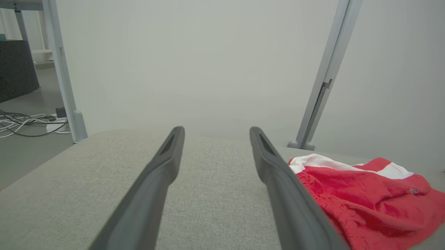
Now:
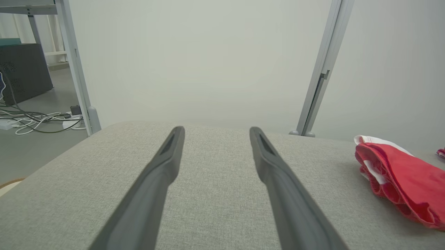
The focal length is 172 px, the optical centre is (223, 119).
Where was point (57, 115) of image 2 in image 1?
[41, 118]
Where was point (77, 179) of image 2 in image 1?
[45, 208]
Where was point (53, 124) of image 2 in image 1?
[35, 127]
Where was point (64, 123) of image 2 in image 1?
[47, 126]
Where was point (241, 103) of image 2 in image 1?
[239, 111]
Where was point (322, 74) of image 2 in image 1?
[324, 83]
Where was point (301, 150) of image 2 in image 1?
hidden
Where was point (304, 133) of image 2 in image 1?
[303, 144]
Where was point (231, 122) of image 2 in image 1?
[227, 130]
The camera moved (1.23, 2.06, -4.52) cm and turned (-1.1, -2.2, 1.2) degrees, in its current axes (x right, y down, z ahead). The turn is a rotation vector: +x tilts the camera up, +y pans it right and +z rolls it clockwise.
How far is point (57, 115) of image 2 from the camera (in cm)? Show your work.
Match in image 1: (41, 118)
Lens distortion: too large to triangulate
Depth by eye ≈ 125.1 cm
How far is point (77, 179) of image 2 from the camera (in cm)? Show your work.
Match in image 1: (45, 208)
Lens distortion: too large to triangulate
Depth by eye ≈ 26.4 cm
